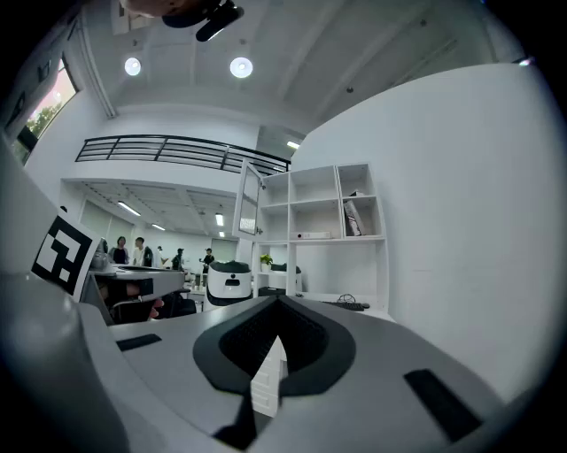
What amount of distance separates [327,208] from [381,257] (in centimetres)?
59.7

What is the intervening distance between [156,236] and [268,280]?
625.8 cm

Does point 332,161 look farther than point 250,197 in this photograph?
Yes

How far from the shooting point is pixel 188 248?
205.93 inches

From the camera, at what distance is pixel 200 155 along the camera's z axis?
2.494 metres

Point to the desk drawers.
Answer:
(262, 376)

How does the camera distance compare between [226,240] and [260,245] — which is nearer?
[260,245]

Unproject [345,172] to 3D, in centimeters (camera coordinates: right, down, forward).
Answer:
(57.2, -51.2, 106.7)

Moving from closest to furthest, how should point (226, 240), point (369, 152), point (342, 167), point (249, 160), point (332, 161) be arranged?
point (342, 167) < point (369, 152) < point (332, 161) < point (249, 160) < point (226, 240)

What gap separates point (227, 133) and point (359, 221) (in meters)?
3.785

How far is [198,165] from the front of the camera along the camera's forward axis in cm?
246.4

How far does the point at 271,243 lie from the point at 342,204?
0.631m

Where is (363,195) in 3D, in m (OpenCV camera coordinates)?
(0.622, -0.260, 0.893)

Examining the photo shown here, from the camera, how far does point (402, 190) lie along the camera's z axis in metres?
0.839

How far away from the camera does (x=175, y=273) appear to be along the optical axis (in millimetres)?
136

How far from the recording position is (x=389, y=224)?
0.942 m

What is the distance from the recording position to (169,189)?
99.69 inches

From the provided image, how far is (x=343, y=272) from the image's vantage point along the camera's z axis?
132.9 centimetres
